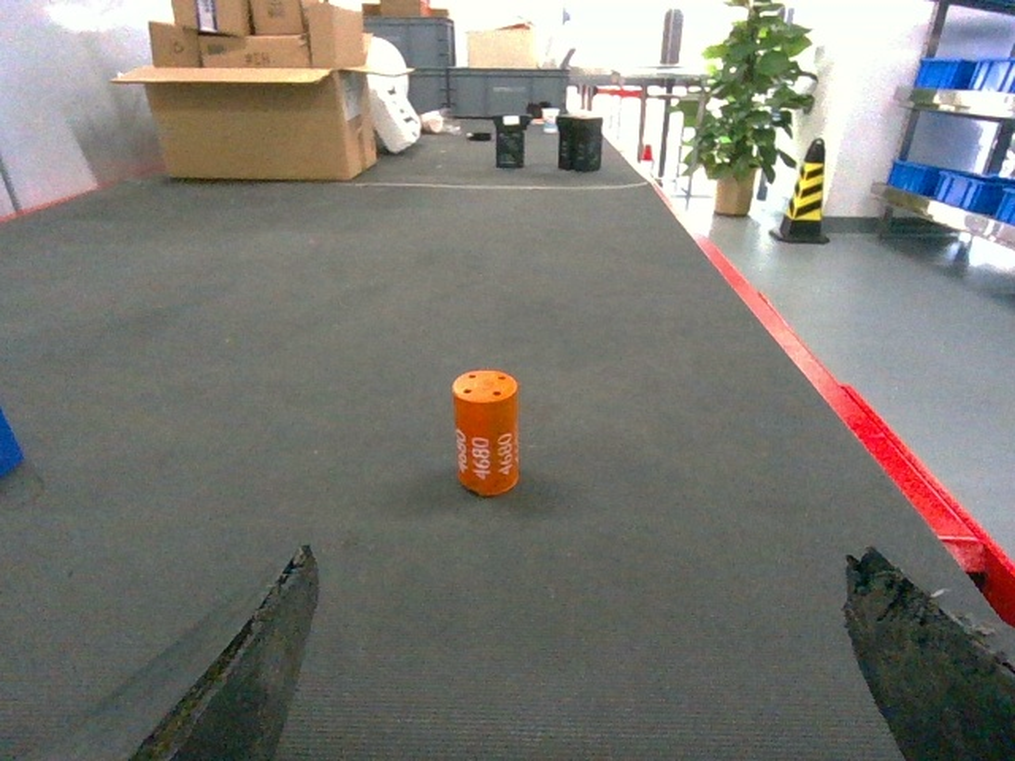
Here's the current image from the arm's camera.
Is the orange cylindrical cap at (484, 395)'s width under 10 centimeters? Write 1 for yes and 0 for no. 1
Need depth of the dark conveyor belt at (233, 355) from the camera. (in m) roughly 0.663 meters
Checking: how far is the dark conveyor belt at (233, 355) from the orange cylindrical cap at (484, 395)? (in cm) roughly 36.9 centimeters
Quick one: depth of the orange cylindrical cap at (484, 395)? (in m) roughly 0.421 meters
